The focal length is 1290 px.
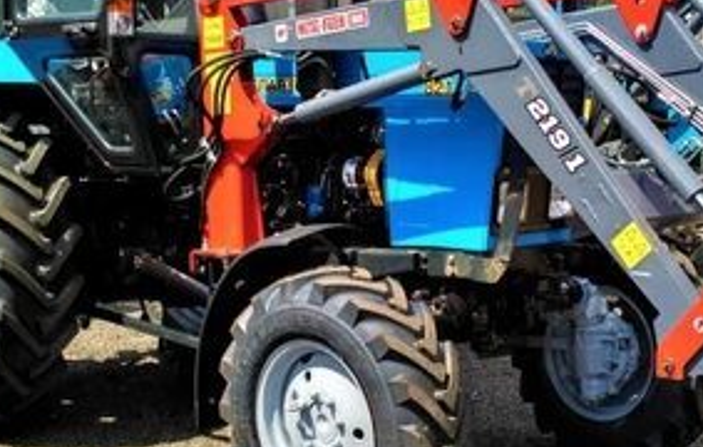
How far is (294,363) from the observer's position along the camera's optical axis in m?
4.49

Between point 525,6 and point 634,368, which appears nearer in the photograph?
point 525,6

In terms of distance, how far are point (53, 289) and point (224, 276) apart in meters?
1.08

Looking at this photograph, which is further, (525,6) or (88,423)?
(88,423)

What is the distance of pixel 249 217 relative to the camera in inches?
208

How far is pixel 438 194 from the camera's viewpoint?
15.4ft

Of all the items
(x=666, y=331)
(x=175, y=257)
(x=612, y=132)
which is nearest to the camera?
(x=666, y=331)

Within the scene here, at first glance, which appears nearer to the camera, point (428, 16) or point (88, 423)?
point (428, 16)

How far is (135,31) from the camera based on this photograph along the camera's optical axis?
18.0ft

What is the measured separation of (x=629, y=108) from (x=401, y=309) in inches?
38.9

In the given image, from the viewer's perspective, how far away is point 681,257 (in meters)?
4.54

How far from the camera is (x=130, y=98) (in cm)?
561

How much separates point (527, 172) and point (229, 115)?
1331 mm

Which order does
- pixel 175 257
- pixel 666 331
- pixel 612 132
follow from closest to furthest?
pixel 666 331 < pixel 612 132 < pixel 175 257

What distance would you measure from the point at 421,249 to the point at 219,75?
1159mm

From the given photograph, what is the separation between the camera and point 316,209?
5302 mm

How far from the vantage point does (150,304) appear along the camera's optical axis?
6.28 m

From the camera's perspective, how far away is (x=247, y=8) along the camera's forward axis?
17.3 feet

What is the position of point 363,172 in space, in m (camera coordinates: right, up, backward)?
(0.05, 0.20, -5.07)

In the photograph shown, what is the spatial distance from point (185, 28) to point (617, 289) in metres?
2.14

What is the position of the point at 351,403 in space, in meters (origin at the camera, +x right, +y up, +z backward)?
(0.00, -0.59, -4.31)

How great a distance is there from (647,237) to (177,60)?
2.48 m

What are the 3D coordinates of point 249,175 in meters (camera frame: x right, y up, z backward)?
(-0.41, 0.20, -5.26)
